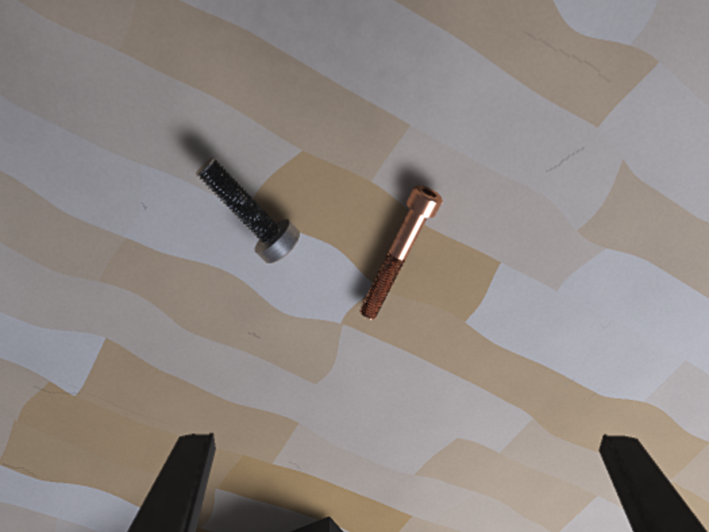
Can you tell me which is farther away, the point at (x=521, y=486) or the point at (x=45, y=218)?
point at (x=521, y=486)
So which is further, the point at (x=26, y=270) or the point at (x=95, y=434)?
point at (x=95, y=434)
What's the depth of the bolt at (x=401, y=246) in this frame (cm)?
15.8
How far does the camera sit from the point at (x=575, y=110) (cm)?
14.9
Checking: how far is the point at (x=582, y=278) from my camera right now (cm)?
17.2
